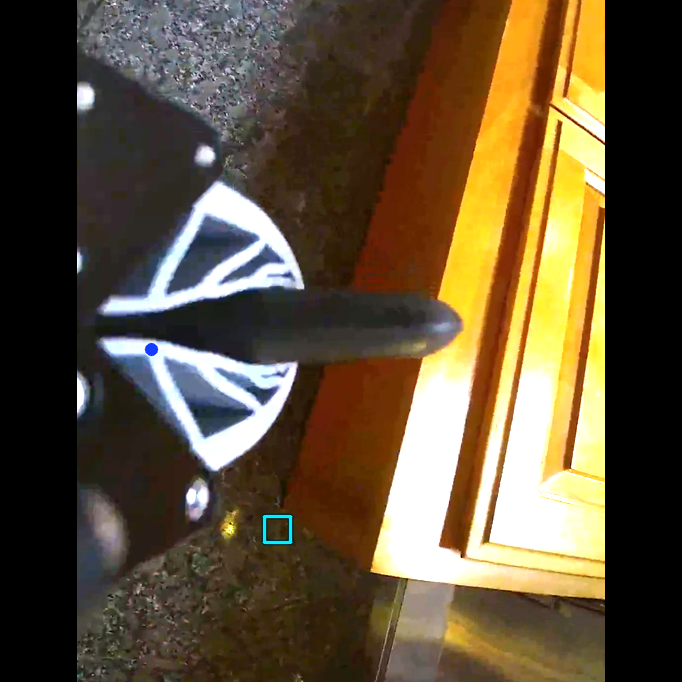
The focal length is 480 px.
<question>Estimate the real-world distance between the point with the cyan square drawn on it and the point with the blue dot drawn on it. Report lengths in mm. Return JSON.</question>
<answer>{"value_mm": 545}</answer>
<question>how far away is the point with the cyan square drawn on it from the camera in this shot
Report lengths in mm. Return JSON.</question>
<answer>{"value_mm": 574}</answer>
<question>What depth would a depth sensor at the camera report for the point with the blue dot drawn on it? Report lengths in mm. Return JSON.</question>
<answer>{"value_mm": 78}</answer>
